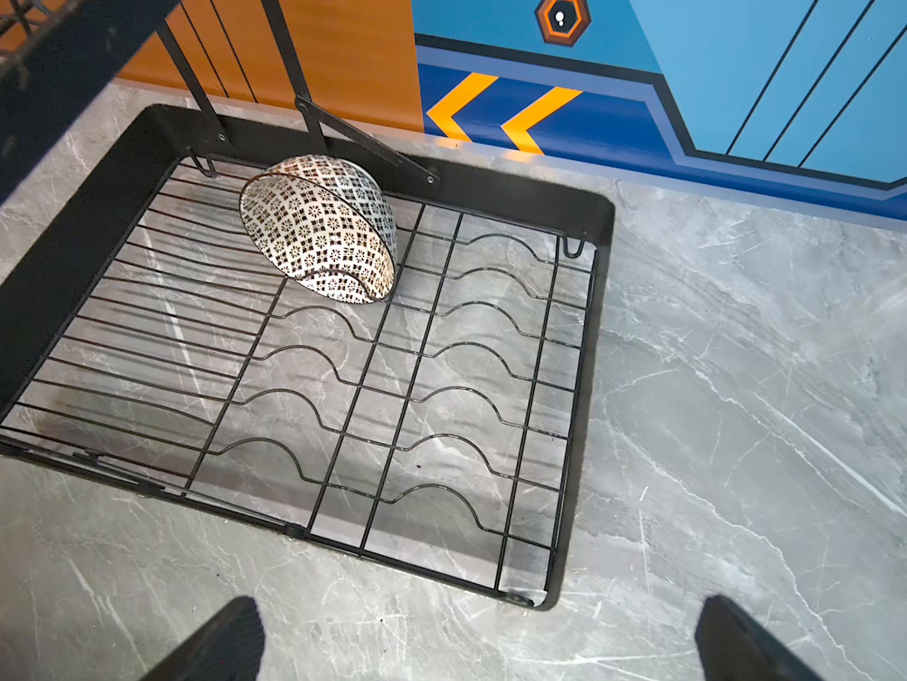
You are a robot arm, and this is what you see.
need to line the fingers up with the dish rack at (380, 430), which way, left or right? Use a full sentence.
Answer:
With the gripper as reference, the dish rack at (380, 430) sits to the left.
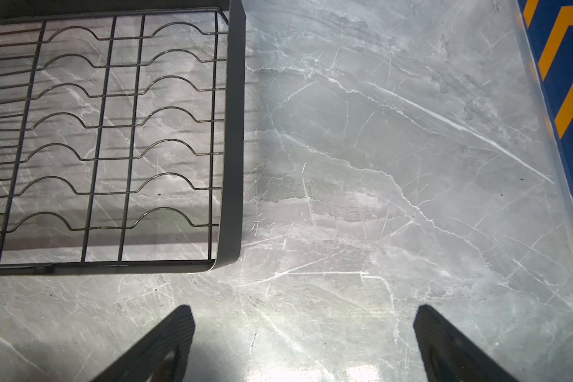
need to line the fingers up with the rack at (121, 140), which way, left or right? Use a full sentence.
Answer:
With the gripper as reference, the rack at (121, 140) sits to the left.
